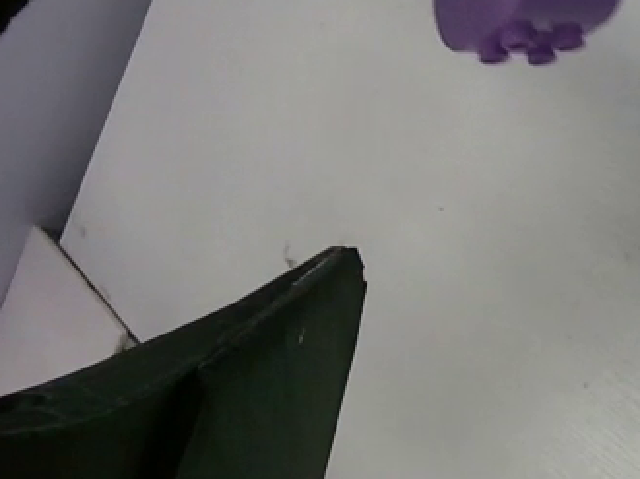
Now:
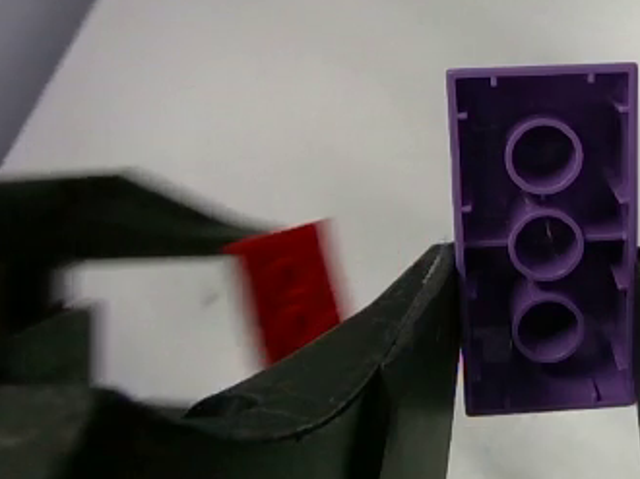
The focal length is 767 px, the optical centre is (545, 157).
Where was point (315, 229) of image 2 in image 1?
moved
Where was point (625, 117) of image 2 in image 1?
moved
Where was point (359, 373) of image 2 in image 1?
on the gripper
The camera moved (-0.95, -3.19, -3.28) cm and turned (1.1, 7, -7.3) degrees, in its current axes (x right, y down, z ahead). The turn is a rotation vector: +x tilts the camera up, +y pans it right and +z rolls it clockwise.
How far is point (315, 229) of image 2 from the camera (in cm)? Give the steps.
Match in image 1: it moved, so can't triangulate
Depth ≈ 25.0 cm
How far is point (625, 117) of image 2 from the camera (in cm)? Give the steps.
Match in image 1: it moved, so can't triangulate
Depth ≈ 13.0 cm
